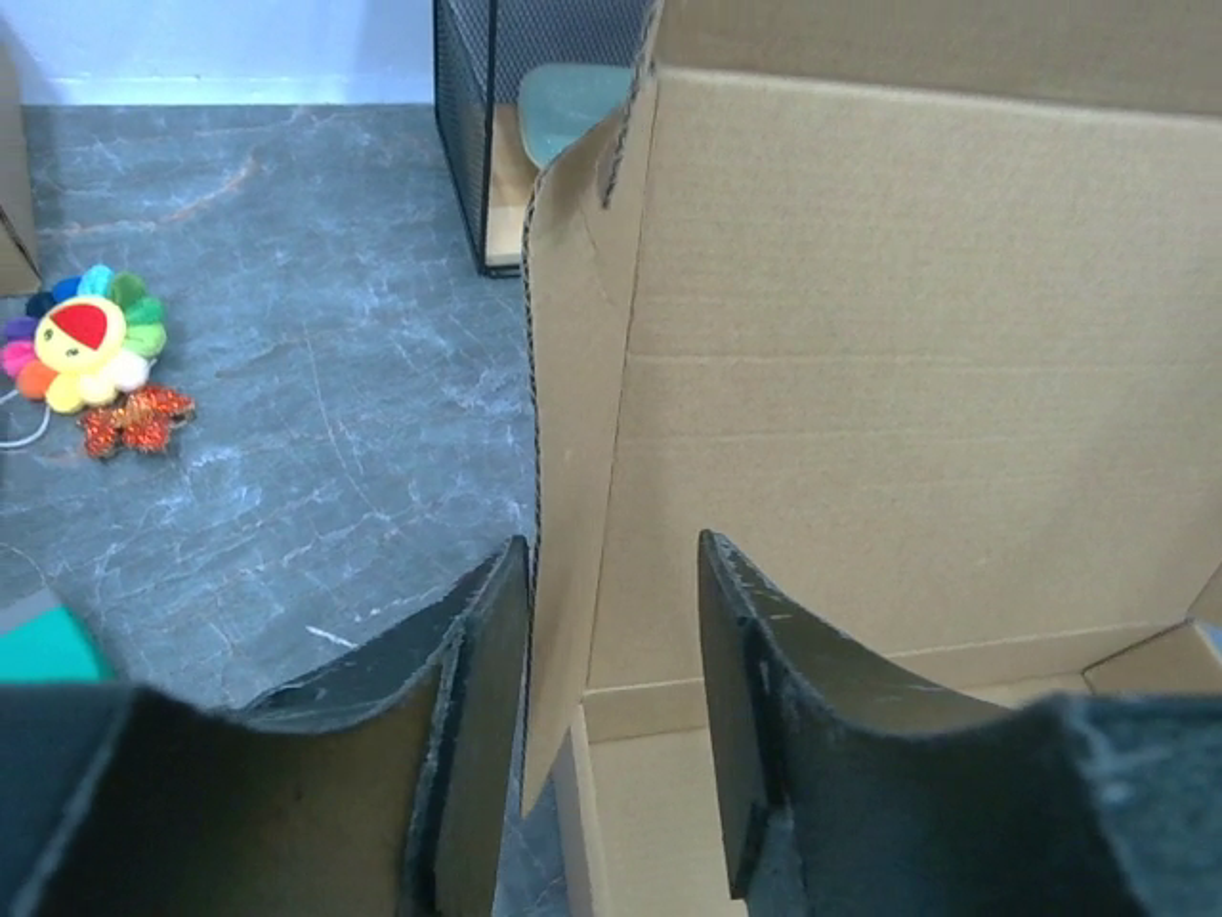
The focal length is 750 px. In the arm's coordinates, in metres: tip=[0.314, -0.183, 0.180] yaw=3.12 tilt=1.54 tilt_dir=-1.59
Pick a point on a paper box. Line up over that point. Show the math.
Paper box: pixel (902, 319)
Where the gripper would land: (537, 782)
Gap right in the image: about 0.075 m
Gap up in the image: about 0.074 m
Image right, in the arm's axes = (cos(yaw), sin(yaw)) = (cos(3.12), sin(3.12)) = (-1.000, 0.022)
Image up, in the arm's axes = (-sin(yaw), cos(yaw)) = (-0.022, -1.000)
Move = gap right * image right + gap up * image up = 0.075 * (-1.000, 0.022) + 0.074 * (-0.022, -1.000) = (-0.077, -0.072) m
Goal = tip + move = (0.314, -0.183) + (-0.077, -0.072) = (0.237, -0.255) m
Distance to move = sqrt((-0.077)^2 + (-0.072)^2) = 0.105 m
Lined up to begin with (within 0.02 m)? 0.105 >= 0.02, so no
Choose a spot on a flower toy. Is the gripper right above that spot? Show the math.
Flower toy: pixel (86, 342)
Where the gripper would land: (537, 782)
Gap right in the image: about -0.216 m
Gap up in the image: about 0.168 m
Image right, in the arm's axes = (cos(yaw), sin(yaw)) = (cos(3.12), sin(3.12)) = (-1.000, 0.022)
Image up, in the arm's axes = (-sin(yaw), cos(yaw)) = (-0.022, -1.000)
Move = gap right * image right + gap up * image up = -0.216 * (-1.000, 0.022) + 0.168 * (-0.022, -1.000) = (0.212, -0.173) m
Goal = tip + move = (0.314, -0.183) + (0.212, -0.173) = (0.526, -0.356) m
Distance to move = sqrt(0.212^2 + (-0.173)^2) = 0.274 m
Lined up (within 0.02 m)? 0.274 >= 0.02, so no
